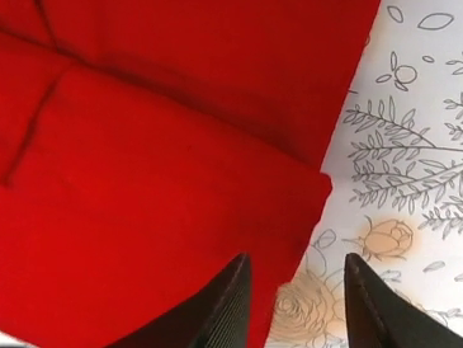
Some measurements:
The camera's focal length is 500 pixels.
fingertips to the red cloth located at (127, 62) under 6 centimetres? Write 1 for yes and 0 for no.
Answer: 0
